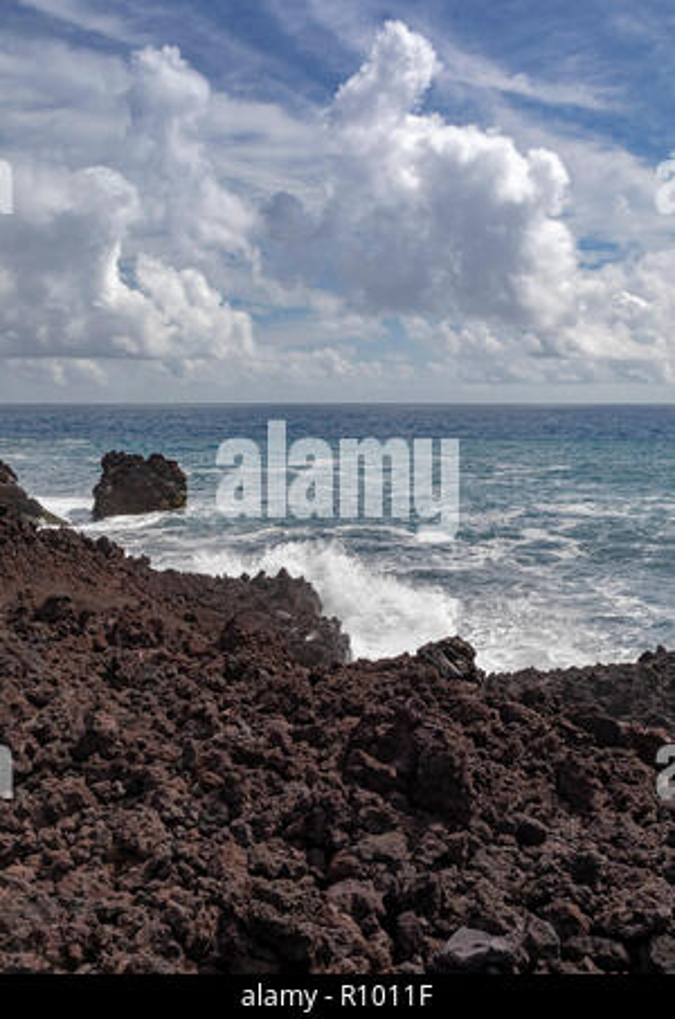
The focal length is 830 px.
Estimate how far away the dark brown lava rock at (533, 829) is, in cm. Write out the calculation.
Edges: (514, 830), (547, 830)
Real size ≈ 21.3 cm
Apparent size = 547 − 514 = 33 px
Depth = focal length × real size ÷ apparent size = 830 × 21.3 ÷ 33 = 535.7 cm
